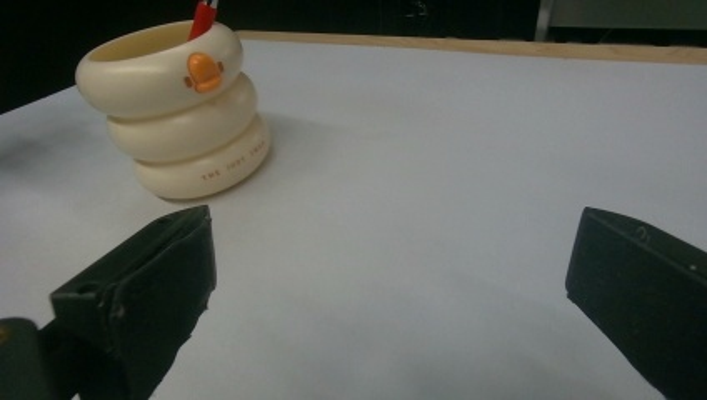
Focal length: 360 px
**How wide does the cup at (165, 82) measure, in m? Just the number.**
0.094

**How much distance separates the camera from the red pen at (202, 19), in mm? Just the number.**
230

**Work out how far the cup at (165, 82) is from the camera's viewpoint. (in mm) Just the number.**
202

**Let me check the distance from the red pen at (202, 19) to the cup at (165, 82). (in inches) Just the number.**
2.3

